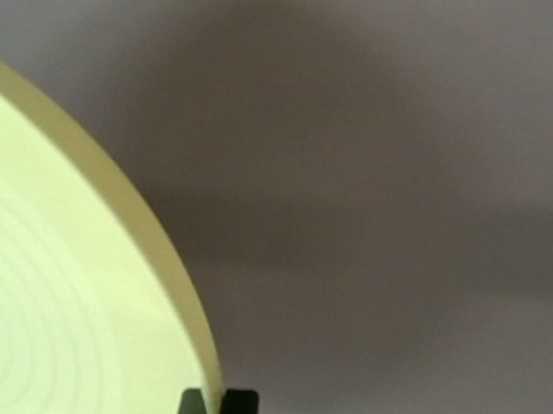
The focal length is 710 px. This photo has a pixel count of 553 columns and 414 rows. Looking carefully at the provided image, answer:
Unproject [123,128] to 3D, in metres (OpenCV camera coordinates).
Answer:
(-0.060, -0.031, 0.275)

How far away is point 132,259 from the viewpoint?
0.520 ft

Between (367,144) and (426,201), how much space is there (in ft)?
0.096

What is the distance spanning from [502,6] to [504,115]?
0.036 meters

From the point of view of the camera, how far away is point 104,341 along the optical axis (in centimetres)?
17.6

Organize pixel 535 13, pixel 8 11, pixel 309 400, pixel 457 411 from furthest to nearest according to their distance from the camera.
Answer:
1. pixel 309 400
2. pixel 457 411
3. pixel 8 11
4. pixel 535 13

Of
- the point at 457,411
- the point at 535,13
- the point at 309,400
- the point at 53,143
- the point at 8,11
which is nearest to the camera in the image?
the point at 53,143

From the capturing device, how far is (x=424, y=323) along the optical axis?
274 millimetres

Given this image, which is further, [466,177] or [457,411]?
[457,411]

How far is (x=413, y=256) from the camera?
0.263m

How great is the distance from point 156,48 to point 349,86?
7.3 centimetres

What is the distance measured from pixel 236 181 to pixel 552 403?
0.148 m

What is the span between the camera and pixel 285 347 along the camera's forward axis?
29.9 cm

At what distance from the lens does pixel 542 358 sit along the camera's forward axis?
0.266 meters

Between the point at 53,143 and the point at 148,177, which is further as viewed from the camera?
the point at 148,177

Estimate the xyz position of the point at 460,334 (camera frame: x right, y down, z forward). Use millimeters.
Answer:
(70, 49, 272)

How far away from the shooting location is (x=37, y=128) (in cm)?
13.2

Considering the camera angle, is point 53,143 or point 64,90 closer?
point 53,143

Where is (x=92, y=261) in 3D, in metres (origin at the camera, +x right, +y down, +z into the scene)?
(-0.043, 0.013, 0.164)

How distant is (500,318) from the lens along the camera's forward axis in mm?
264

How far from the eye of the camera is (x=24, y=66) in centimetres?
27.6

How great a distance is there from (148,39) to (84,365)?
4.94 inches

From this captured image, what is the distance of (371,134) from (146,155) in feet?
0.295
